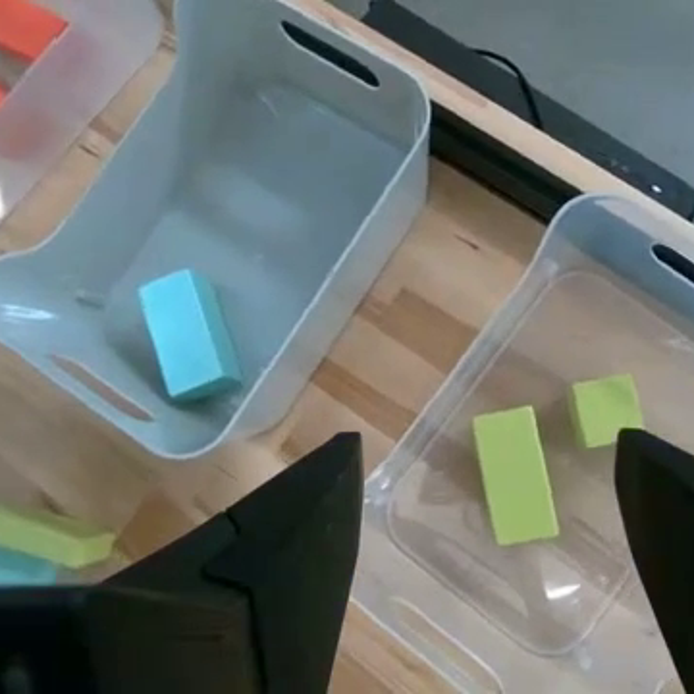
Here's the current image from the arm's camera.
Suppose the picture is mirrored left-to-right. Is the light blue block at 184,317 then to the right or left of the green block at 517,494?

right

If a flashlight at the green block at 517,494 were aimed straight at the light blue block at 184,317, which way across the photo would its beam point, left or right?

left

